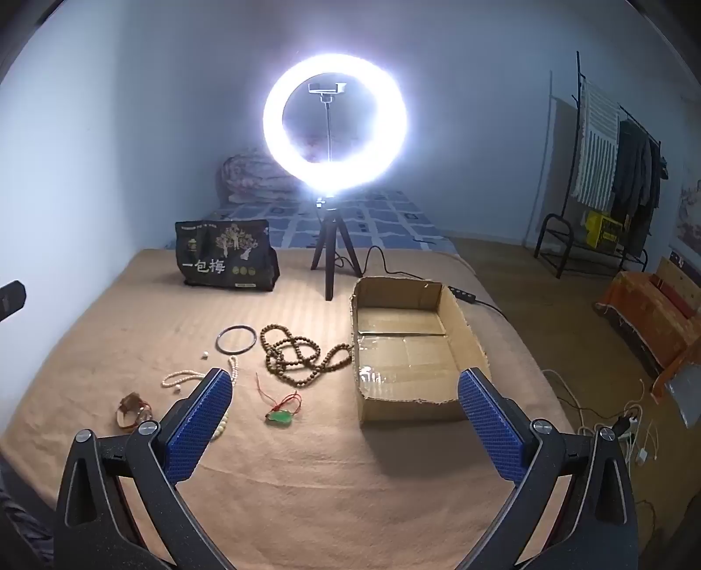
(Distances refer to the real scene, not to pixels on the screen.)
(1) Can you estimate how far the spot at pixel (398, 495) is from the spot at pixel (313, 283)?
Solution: ~448 mm.
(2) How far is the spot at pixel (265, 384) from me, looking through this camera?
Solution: ~348 mm.
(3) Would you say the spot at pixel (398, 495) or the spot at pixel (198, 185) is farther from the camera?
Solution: The spot at pixel (198, 185).
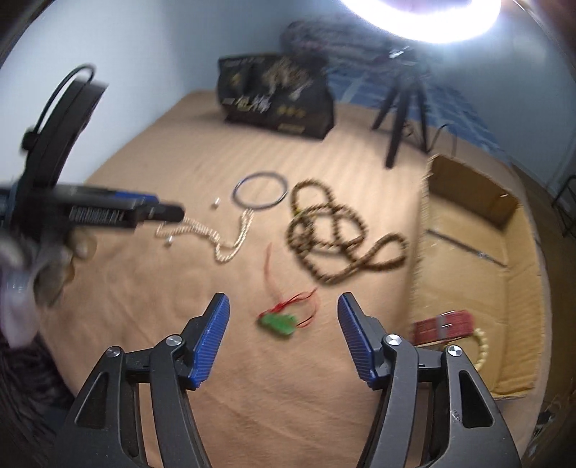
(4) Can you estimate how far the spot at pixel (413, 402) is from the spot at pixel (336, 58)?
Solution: ~1190 mm.
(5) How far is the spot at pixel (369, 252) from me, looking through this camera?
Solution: ~213 mm.
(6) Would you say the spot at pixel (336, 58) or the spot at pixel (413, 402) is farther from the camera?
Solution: The spot at pixel (336, 58).
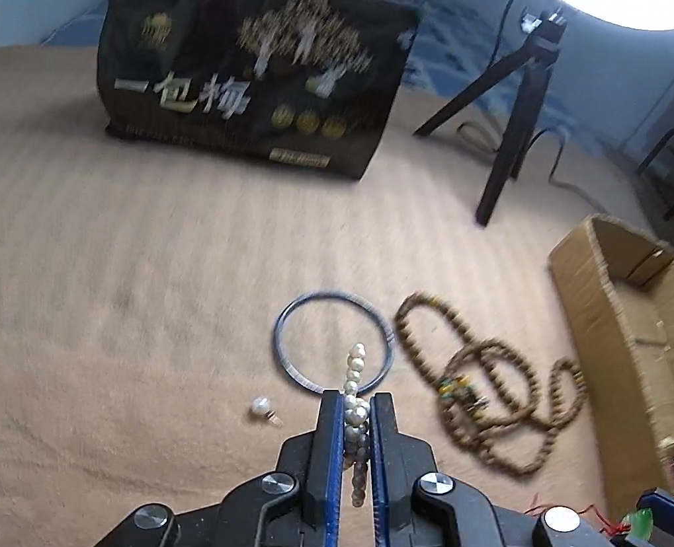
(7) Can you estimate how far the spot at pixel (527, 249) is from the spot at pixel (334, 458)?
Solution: ~324 mm.
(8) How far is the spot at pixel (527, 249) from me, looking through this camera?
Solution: ~349 mm.
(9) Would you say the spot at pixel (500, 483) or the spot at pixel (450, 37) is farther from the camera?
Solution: The spot at pixel (450, 37).
